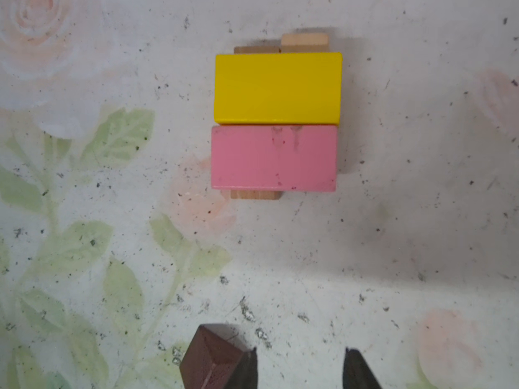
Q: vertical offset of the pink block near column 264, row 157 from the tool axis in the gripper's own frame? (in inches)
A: 2 in up
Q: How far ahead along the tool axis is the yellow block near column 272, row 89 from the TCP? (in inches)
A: about 3 in
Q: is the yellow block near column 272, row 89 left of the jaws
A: yes
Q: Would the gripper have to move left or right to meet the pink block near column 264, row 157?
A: left
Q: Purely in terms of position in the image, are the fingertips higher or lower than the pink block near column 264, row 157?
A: lower
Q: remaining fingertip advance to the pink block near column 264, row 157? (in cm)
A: about 7 cm
